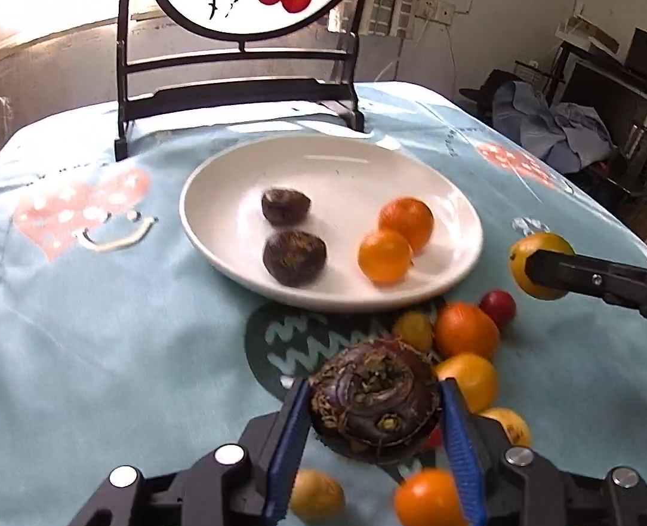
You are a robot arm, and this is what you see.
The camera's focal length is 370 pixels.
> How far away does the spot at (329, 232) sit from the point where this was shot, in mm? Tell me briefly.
Depth: 310 mm.
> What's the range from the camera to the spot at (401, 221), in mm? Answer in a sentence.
Its depth is about 276 mm.
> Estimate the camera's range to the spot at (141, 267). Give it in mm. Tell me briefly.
Estimated at 259 mm.
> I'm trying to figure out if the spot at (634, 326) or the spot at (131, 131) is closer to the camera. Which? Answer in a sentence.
It's the spot at (634, 326).
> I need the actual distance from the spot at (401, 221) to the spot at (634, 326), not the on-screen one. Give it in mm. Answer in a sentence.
My estimate is 253 mm.
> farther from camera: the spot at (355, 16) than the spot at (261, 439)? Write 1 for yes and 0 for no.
1
